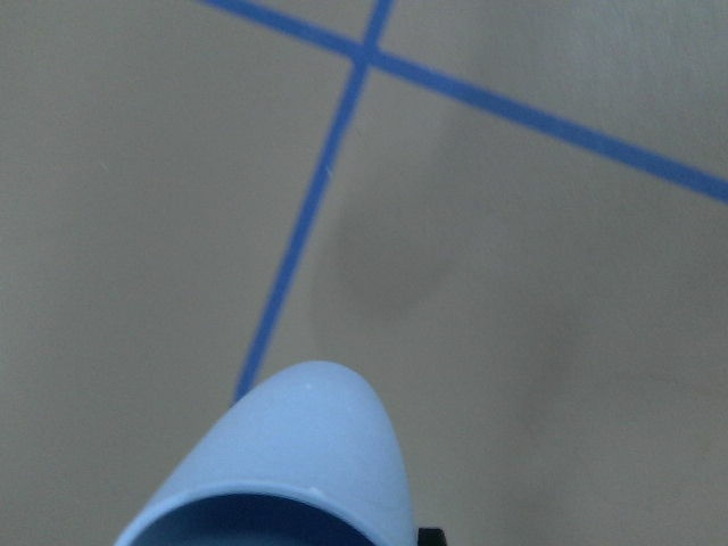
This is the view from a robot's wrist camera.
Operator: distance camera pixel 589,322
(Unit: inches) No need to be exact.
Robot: 11 inches.
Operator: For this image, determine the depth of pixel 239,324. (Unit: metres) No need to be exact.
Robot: 0.33 metres.
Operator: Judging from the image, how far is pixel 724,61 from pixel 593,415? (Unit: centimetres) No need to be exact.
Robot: 20 centimetres.
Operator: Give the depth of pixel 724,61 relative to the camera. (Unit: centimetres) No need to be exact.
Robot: 27 centimetres.
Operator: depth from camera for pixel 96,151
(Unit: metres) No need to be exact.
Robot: 0.35 metres.
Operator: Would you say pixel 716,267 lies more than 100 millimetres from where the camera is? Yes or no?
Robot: Yes.
